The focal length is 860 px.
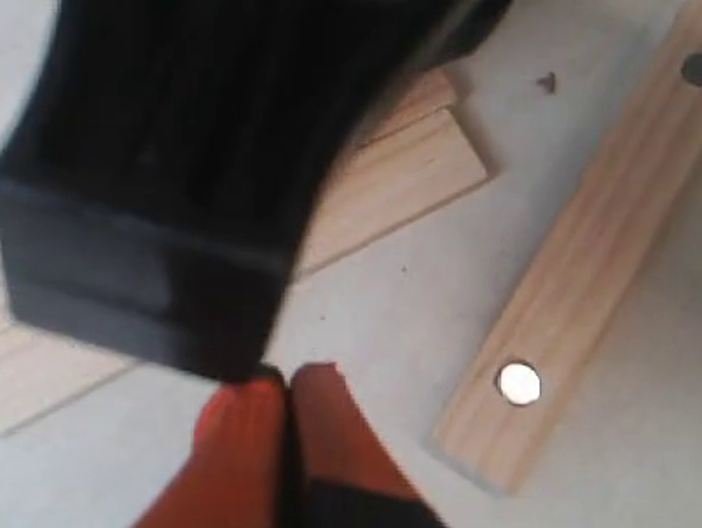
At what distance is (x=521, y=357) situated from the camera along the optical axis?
16.8 centimetres

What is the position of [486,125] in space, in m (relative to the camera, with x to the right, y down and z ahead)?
(0.028, -0.029, 0.182)

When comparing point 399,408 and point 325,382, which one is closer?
point 325,382

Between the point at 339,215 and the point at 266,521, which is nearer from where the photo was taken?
the point at 266,521

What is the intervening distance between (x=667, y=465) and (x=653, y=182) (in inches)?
2.11

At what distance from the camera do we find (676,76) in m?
0.18

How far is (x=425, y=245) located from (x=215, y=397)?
0.05 meters

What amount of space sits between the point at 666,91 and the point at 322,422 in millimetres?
119

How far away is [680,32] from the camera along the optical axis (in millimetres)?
185

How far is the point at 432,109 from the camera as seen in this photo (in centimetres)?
18.1

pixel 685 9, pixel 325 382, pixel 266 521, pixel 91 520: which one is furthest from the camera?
pixel 685 9

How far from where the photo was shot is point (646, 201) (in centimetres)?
17.5

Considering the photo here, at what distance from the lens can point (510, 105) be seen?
7.18 inches

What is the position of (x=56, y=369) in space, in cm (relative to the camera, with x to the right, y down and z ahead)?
(-5.9, 2.1, 17.2)

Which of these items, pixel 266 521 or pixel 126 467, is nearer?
pixel 266 521

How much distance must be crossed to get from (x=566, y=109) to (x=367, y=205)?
47 mm

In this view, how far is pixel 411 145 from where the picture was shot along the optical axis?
0.18 metres

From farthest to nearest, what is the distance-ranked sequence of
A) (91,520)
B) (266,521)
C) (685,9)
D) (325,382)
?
(685,9), (91,520), (325,382), (266,521)

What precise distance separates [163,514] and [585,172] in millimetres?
124

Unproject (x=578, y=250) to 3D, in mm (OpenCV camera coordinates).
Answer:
(44, -3, 173)

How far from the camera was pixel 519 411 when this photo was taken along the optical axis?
6.55 inches

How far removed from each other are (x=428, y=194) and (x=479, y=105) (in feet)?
0.07

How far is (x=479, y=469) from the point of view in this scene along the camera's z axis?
16.5 centimetres
